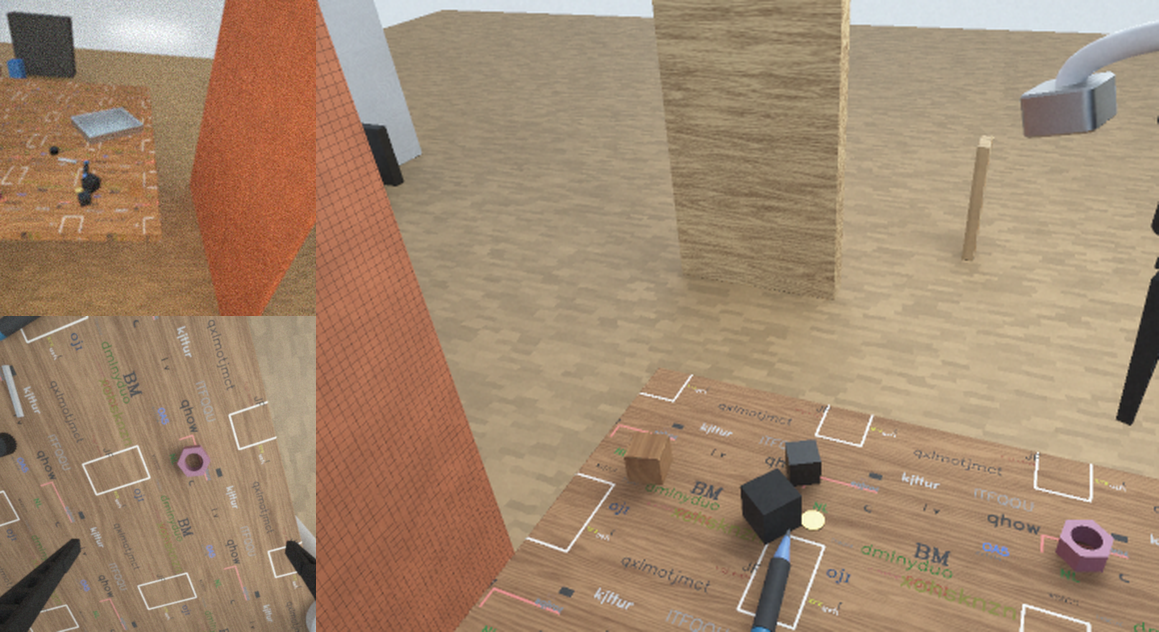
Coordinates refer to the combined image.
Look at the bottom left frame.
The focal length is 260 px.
Q: Estimate how much forward motion is left before the fingertips draw even with the driver bit near (12, 390). (Unit: cm) Format: JSON
A: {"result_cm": 17.7}
Q: In this picture, the driver bit near (12, 390) is left of the gripper or right? Format: JSON
A: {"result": "left"}
Q: To line the hand up with the gear near (0, 444), how far left or right, and how far up or down (cm)? Format: JSON Use signs: + is right and up.
A: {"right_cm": -20.5, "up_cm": 2.5}
Q: Figure out if the end effector must move up or down in its own image frame to point at the driver bit near (12, 390). Format: JSON
A: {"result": "up"}
Q: Question for the scene: gripper goes 39 centimeters ahead in its facing direction — is the gear near (0, 444) still beyond it? Format: JSON
A: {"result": false}
Q: The nut near (196, 469): left or right of the hand? Format: JSON
A: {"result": "right"}
Q: Measured only along the gripper's pointing direction, how far away from the fingertips is the nut near (196, 469) (cm)? Format: JSON
A: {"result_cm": 16.4}
